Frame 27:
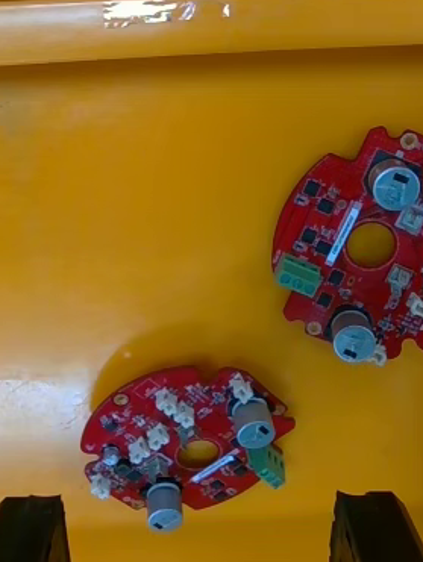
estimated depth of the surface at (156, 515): 11 inches
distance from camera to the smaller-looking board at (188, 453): 11 inches
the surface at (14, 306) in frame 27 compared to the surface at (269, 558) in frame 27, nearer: the surface at (14, 306) in frame 27
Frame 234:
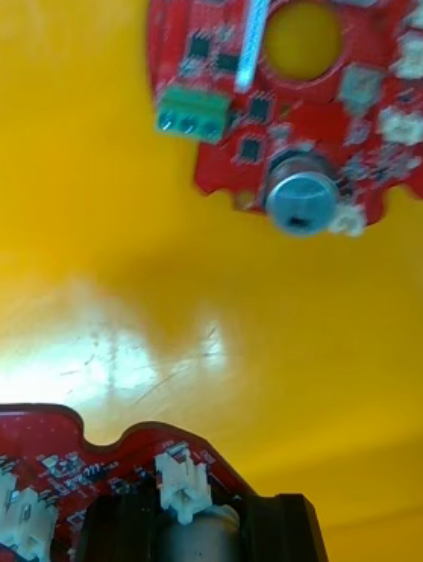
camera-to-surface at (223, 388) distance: 8 inches
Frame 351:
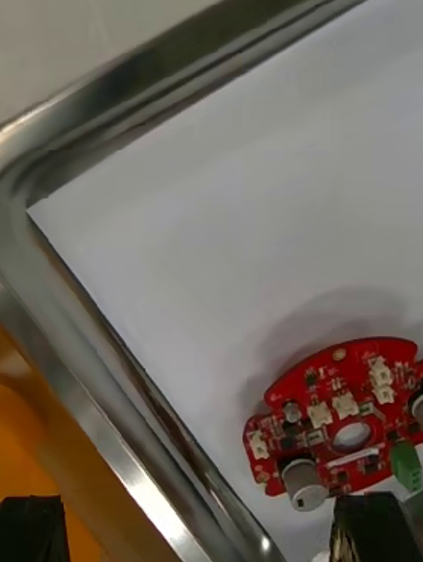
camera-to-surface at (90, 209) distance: 8 inches
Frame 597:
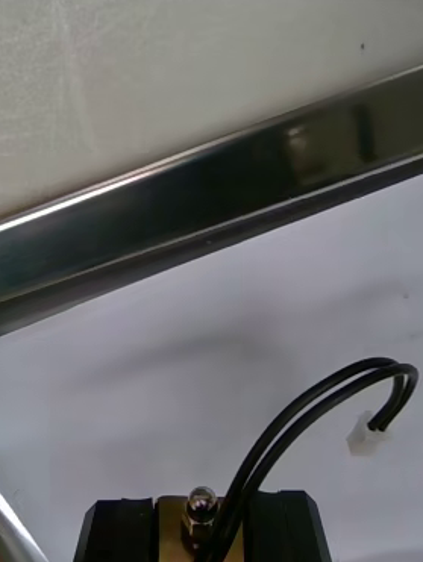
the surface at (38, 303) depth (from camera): 5 inches
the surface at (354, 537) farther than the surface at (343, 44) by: 2 inches
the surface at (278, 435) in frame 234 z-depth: 8 inches
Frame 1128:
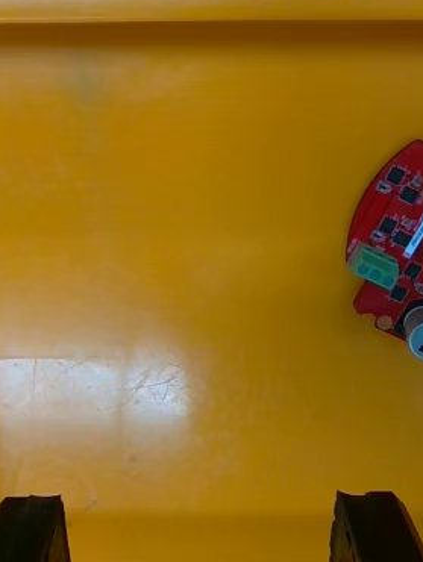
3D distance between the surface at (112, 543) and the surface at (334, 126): 9 inches
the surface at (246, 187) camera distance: 9 inches
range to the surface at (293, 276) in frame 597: 5 inches
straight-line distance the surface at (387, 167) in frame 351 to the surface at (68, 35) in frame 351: 5 inches
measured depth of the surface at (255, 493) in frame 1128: 11 inches
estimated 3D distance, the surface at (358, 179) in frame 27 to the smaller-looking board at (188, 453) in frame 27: 6 inches
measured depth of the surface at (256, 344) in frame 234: 8 inches
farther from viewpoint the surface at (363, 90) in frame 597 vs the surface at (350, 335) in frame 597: the surface at (350, 335) in frame 597
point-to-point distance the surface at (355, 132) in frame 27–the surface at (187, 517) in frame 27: 8 inches
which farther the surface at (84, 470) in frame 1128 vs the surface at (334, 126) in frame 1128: the surface at (84, 470) in frame 1128
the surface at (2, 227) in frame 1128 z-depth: 9 inches
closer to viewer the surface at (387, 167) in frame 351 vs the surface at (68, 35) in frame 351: the surface at (68, 35) in frame 351
